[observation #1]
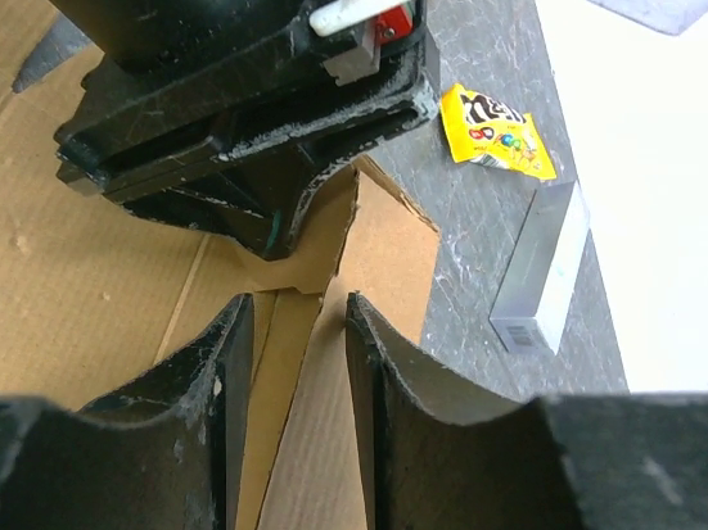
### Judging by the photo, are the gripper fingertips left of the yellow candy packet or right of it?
left

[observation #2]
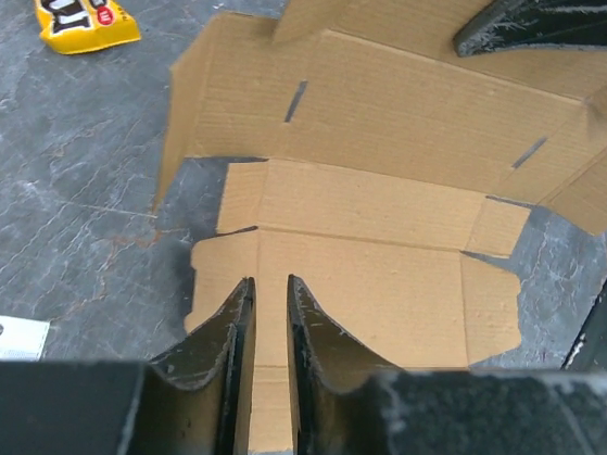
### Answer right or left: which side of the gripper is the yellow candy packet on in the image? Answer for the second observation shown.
left

